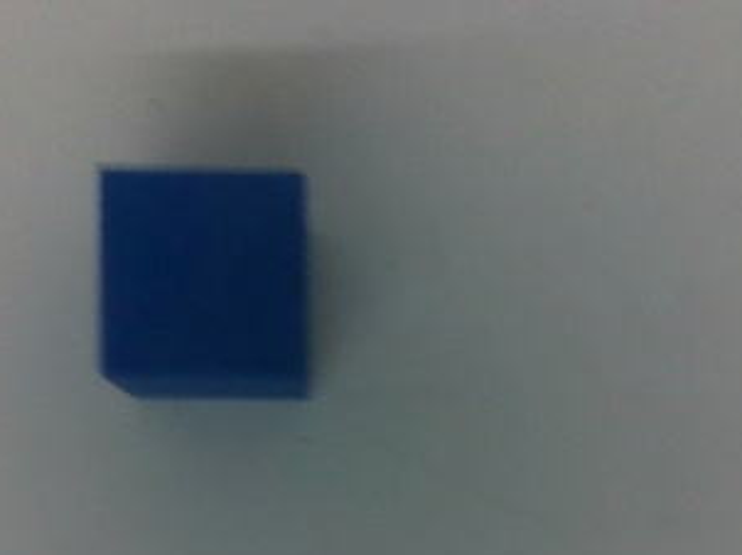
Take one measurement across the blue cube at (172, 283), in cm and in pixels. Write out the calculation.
True span ~ 4.9 cm
Opposite edges: (99, 283), (308, 283)
Span in the image = 308 - 99 = 209 px
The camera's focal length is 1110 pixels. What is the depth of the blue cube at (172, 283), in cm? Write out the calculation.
Distance = focal length * true span / span in the image = 1110 * 4.9 / 209 = 26.0 cm
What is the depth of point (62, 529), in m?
0.309
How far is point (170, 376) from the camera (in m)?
0.262
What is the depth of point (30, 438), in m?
0.310
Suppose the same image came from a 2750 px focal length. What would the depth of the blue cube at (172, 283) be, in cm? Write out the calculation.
Distance = focal length * true span / span in the image = 2750 * 4.9 / 209 = 64.5 cm
